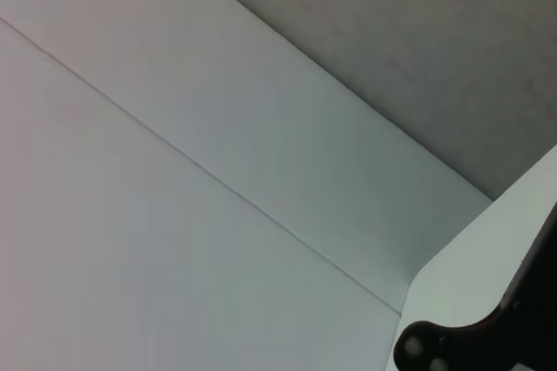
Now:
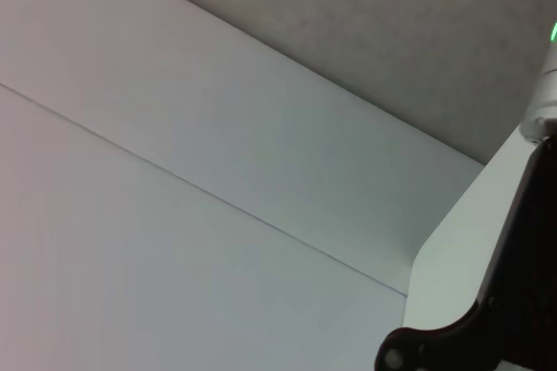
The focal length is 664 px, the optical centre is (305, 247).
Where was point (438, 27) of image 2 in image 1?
[468, 57]
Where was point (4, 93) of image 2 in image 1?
[36, 52]
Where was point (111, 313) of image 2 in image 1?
[112, 284]
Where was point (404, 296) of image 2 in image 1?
[398, 313]
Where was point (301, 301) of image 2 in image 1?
[298, 302]
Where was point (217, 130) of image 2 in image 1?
[239, 123]
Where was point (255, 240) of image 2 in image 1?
[260, 236]
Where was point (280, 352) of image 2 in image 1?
[270, 349]
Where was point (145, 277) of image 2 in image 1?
[150, 254]
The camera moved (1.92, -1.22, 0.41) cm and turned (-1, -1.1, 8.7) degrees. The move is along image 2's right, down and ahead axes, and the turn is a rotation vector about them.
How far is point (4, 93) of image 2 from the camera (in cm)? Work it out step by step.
Match in image 1: (36, 52)
Lens distortion: small
Without the rotation = (36, 52) rotated by (1, 1.1, -8.7) degrees = (22, 83)
Shift in x = 22 - 4 = 18 px
Pixels from centre = 22 - 305 = -283 px
Depth = (focal length · move right - pixels from centre · move ahead) / shift = (664 · 1.92 - (-283) · 0.41) / 18 = (1274.88 - (-116.03)) / 18 = 1390.91 / 18 = 77.3 cm
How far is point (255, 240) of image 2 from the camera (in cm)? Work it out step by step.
Match in image 1: (260, 236)
Lens distortion: small
Without the rotation = (260, 236) rotated by (1, 1.1, -8.7) degrees = (271, 230)
Shift in x = 271 - 255 = 16 px
Pixels from centre = 271 - 305 = -34 px
Depth = (focal length · move right - pixels from centre · move ahead) / shift = (664 · 1.92 - (-34) · 0.41) / 16 = (1274.88 - (-13.94)) / 16 = 1288.82 / 16 = 80.6 cm
